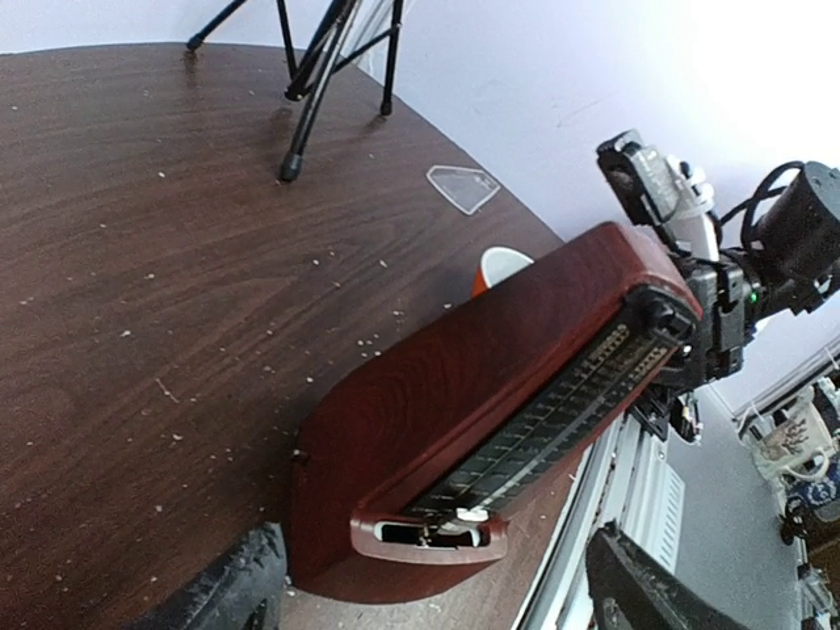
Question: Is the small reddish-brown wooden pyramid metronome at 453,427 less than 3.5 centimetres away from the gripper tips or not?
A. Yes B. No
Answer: B

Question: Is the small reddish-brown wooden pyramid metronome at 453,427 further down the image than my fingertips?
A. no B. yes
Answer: A

